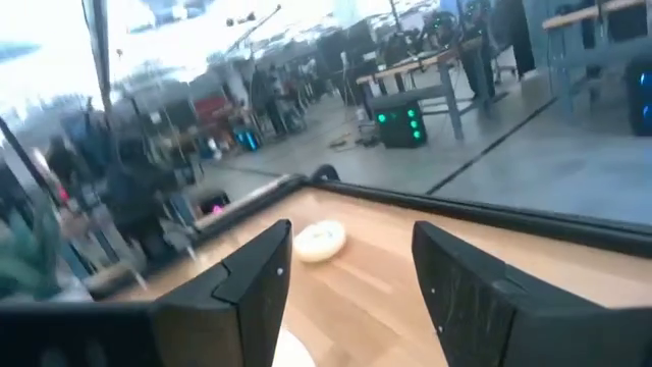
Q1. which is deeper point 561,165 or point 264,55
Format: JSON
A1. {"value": "point 264,55"}

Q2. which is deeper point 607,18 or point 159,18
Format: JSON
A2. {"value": "point 159,18"}

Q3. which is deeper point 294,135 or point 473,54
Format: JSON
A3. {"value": "point 294,135"}

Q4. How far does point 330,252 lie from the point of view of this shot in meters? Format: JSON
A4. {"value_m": 0.48}

